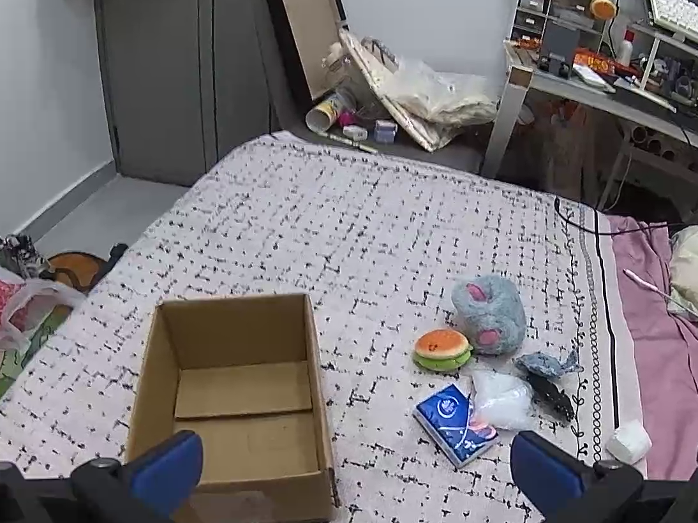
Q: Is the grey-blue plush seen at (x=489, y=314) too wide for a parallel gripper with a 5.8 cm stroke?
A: Yes.
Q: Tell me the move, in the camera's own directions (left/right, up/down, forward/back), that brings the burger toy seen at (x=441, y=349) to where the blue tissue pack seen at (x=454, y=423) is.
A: Right: 0.4 cm; down: 6.5 cm; back: 5.5 cm.
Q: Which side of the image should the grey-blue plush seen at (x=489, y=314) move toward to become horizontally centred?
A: Left.
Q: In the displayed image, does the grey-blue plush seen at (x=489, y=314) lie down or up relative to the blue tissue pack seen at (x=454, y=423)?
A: Up.
